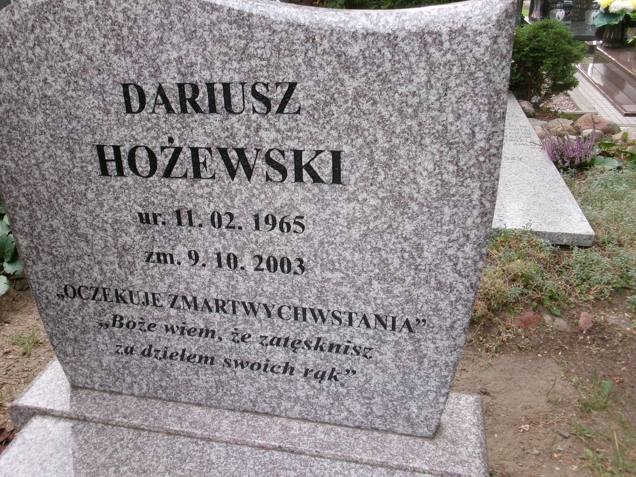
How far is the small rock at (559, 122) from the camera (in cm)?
332.0
